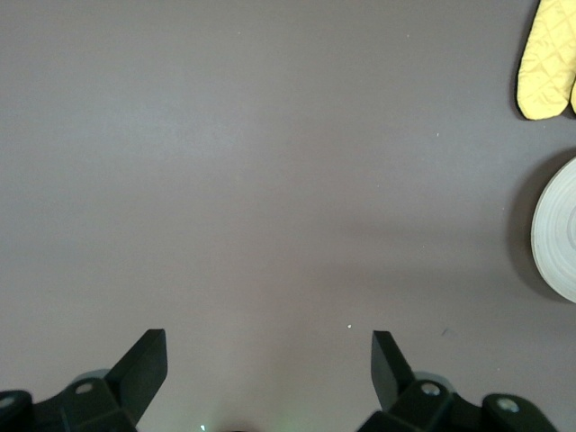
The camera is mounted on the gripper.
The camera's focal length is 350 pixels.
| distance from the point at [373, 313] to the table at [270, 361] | 22.3 centimeters |
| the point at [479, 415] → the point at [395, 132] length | 58.3 centimeters |
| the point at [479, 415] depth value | 10.1 centimeters |
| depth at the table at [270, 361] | 68.3 centimeters |
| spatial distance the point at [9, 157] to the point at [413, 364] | 85.3 centimeters |
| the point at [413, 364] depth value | 68.6 centimeters |
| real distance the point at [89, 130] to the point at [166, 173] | 15.5 centimeters |
